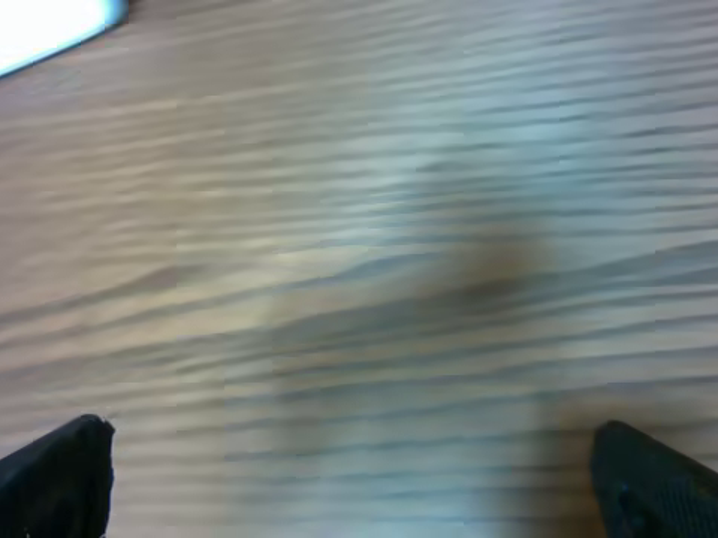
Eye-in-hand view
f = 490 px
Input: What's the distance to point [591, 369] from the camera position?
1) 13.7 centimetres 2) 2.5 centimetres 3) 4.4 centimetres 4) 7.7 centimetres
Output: 1
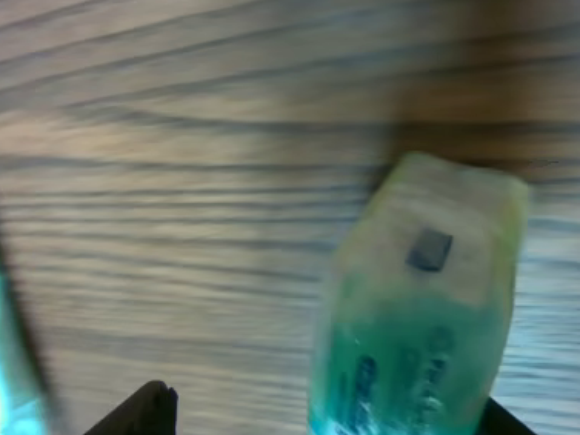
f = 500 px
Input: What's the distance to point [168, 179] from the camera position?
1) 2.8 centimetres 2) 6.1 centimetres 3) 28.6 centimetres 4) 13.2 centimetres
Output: 4
